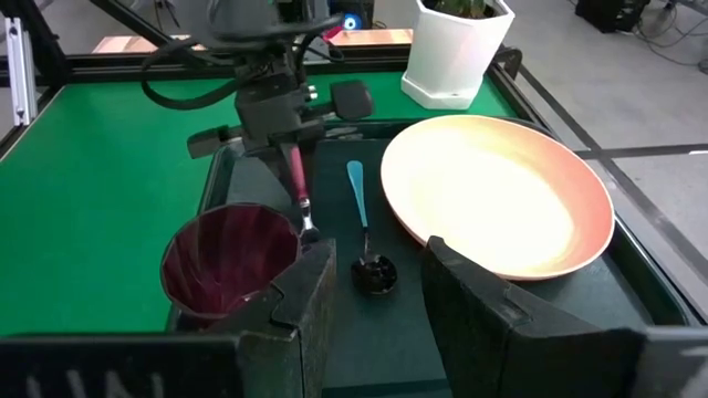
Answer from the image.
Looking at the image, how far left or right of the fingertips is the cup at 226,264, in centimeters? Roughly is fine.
left: 11
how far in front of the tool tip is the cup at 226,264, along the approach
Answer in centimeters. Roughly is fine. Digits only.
15
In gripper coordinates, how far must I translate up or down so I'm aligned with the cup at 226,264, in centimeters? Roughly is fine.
down: 9
